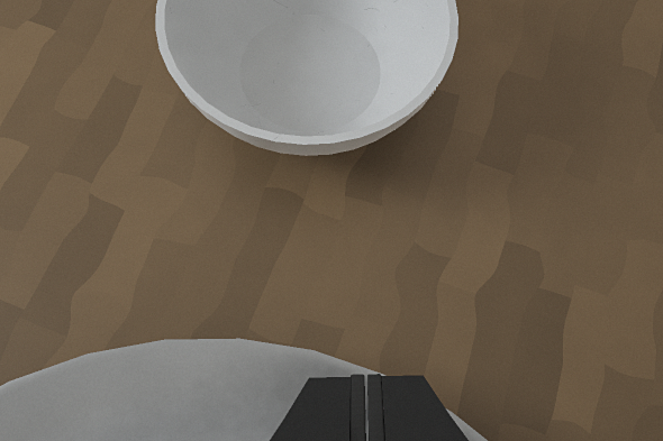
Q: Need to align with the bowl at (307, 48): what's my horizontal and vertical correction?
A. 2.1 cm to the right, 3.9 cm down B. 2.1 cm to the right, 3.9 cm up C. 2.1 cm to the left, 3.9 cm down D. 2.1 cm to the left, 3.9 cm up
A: D
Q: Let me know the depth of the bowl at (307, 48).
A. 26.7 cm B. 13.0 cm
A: A
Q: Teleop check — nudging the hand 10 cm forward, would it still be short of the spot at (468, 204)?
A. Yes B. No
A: A
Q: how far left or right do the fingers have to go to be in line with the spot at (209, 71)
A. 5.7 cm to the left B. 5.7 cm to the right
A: A
